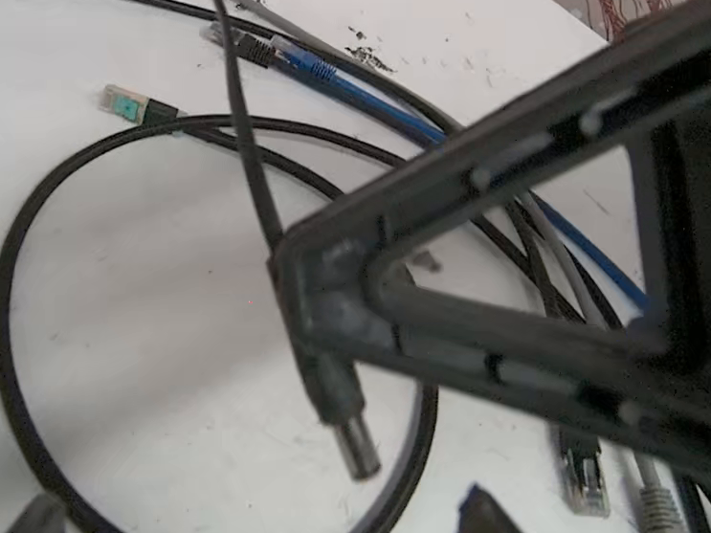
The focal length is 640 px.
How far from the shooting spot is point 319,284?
9.8 cm

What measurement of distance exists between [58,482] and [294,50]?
0.267m

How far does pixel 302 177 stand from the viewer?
1.075 feet

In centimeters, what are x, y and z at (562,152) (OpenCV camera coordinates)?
(2.7, -1.5, 9.1)

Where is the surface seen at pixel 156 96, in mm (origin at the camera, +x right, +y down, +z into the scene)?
(-107, -85, 326)

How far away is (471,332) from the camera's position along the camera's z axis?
0.323ft

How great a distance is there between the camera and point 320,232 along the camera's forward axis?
9.7 centimetres

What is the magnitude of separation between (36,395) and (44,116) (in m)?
0.135

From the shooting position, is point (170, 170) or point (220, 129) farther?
point (220, 129)

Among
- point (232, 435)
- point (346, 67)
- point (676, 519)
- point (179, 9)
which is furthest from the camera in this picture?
point (346, 67)

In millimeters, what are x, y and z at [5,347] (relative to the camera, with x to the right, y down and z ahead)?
(-120, 26, 213)

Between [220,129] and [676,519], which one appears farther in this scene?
[220,129]

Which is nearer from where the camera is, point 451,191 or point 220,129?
point 451,191

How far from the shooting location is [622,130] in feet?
0.291

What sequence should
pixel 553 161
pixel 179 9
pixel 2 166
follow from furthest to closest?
1. pixel 179 9
2. pixel 2 166
3. pixel 553 161

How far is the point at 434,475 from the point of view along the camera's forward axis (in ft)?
0.869

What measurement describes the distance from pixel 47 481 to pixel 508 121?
0.176m

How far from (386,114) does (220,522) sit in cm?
24.3

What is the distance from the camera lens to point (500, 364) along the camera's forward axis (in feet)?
0.323

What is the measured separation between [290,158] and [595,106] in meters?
0.260

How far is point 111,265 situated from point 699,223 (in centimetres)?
21.3

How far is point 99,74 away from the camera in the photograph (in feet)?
1.041

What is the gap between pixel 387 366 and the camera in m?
0.100
